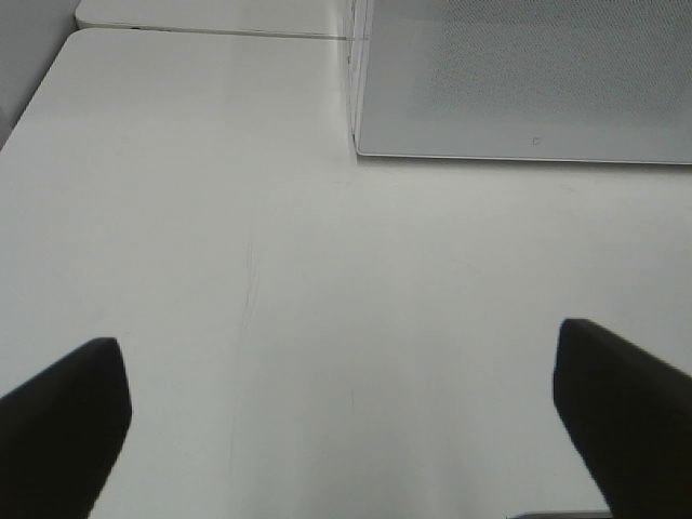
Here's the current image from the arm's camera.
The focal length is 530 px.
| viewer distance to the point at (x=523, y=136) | 508 mm. |
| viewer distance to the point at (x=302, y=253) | 455 mm. |
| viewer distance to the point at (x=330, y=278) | 440 mm. |
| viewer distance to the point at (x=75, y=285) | 421 mm. |
